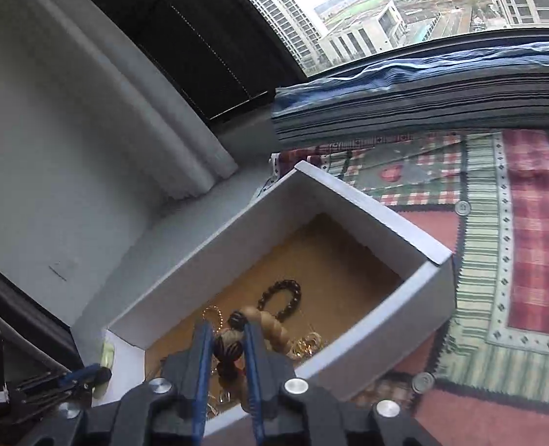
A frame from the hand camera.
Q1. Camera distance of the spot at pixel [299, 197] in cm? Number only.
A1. 51.1

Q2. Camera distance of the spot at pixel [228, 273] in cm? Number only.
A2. 52.9

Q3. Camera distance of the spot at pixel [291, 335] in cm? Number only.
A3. 38.7

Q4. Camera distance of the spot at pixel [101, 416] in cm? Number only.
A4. 5.9

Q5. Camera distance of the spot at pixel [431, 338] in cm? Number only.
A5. 28.0

